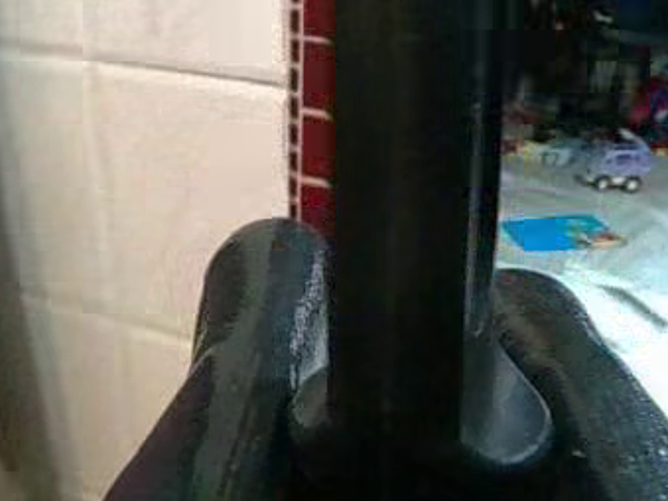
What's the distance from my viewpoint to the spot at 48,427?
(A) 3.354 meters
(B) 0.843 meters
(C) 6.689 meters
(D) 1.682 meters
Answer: B
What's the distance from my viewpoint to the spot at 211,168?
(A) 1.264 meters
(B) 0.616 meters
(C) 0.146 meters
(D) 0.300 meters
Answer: B
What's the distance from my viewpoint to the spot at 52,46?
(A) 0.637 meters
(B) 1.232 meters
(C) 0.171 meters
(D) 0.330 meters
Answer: A
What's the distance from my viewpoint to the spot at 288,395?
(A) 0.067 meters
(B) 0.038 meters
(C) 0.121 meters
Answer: A
